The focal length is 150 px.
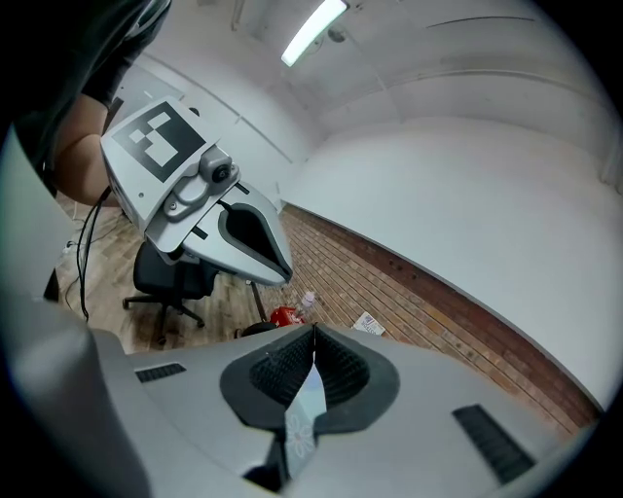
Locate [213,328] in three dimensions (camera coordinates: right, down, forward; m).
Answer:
(-1.049, 0.861, 1.270)

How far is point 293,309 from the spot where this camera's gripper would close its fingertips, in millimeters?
1501

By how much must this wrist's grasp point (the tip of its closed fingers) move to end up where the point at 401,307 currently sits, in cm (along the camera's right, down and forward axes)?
(64.3, 38.3, 81.4)

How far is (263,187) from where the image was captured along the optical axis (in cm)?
292.6

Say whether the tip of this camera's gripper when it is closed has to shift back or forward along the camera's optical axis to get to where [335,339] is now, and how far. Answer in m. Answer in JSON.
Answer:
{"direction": "back", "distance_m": 0.028}

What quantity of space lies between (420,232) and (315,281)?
110.9 cm

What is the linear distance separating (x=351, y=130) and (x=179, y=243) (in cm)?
353.2

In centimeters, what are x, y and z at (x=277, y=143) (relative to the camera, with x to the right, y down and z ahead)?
(-75.8, -225.6, 277.0)

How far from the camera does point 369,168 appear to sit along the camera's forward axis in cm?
163.1

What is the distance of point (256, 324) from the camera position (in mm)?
1193

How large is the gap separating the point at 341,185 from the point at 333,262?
3.413 feet

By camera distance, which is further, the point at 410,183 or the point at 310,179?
the point at 310,179

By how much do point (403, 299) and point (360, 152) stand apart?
6.758 ft

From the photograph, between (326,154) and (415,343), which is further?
(326,154)

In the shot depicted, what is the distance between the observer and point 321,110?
2578 millimetres

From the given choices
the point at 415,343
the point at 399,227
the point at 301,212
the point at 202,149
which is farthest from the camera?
the point at 301,212

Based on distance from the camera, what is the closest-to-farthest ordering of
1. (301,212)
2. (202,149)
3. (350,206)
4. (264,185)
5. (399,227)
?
(202,149)
(399,227)
(350,206)
(301,212)
(264,185)

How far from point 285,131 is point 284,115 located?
0.402 m

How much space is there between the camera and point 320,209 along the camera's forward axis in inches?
74.98

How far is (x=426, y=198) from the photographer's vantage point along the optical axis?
0.985m

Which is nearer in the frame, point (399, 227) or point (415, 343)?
point (415, 343)

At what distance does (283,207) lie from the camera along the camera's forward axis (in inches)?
126.65

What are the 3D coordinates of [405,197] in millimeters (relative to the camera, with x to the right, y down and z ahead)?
(808, -430, 1128)

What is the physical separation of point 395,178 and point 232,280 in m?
2.690

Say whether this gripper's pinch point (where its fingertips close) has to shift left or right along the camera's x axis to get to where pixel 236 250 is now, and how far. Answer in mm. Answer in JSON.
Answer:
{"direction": "left", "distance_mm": 50}

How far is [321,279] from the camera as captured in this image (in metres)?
1.554

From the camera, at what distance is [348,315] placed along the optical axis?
45.74 inches
